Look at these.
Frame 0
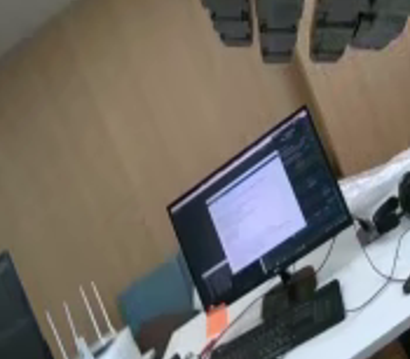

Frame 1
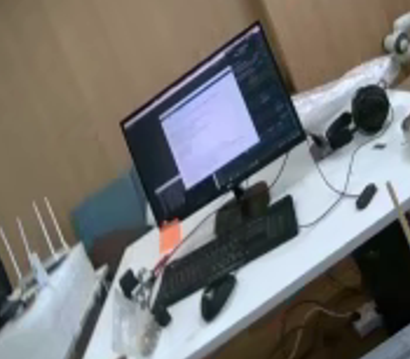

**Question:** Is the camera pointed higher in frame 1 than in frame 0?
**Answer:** no

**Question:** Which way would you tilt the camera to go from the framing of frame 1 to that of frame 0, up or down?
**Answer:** up

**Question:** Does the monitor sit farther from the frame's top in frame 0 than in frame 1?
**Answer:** yes

